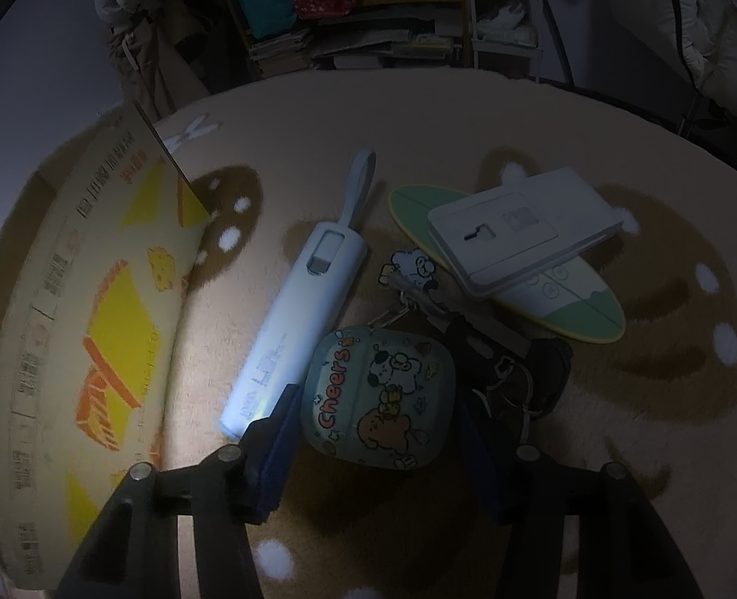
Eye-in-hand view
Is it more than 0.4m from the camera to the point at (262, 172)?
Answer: No.
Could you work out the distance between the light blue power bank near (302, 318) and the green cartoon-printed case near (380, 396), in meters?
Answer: 0.048
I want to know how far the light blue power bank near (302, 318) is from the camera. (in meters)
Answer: 0.131
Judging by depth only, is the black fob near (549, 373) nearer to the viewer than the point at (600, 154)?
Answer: Yes.
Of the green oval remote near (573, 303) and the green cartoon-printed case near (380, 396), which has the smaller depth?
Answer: green cartoon-printed case
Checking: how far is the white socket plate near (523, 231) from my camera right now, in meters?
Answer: 0.132
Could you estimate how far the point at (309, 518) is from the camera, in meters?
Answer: 0.113
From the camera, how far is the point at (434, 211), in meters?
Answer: 0.144
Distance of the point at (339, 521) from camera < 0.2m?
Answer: Yes.
